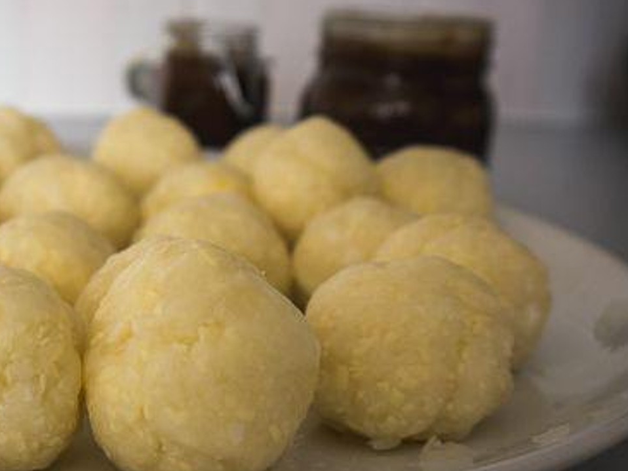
| the small glass jar located at (x=406, y=79)/the round dough ball located at (x=196, y=368) closer to camera | The round dough ball |
